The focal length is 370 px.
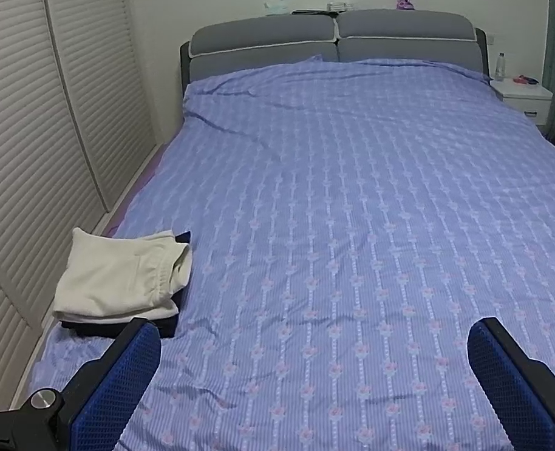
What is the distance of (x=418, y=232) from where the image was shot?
0.924 meters

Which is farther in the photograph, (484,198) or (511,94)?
(511,94)

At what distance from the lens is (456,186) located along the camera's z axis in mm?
1069

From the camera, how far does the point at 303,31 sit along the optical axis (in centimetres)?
203.8

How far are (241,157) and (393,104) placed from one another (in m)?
0.770

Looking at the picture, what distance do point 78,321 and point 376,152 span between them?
3.537 ft

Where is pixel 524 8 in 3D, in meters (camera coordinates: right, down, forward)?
(1.712, -1.542, 1.881)

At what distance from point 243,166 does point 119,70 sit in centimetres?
153.1

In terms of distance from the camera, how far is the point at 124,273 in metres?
0.834

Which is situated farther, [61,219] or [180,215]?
[61,219]

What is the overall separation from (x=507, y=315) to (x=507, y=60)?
234.3cm

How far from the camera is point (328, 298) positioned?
2.623 feet

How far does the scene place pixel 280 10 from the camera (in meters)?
2.156

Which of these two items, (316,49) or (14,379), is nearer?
(14,379)

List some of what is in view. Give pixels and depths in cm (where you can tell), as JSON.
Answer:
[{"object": "bed", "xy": [349, 197], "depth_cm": 108.6}, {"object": "dark folded garment", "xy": [163, 325]}]

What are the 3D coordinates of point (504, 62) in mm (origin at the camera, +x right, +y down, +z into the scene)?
(1634, -1193, 2169)

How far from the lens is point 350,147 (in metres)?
1.335

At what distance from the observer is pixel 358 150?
51.60 inches
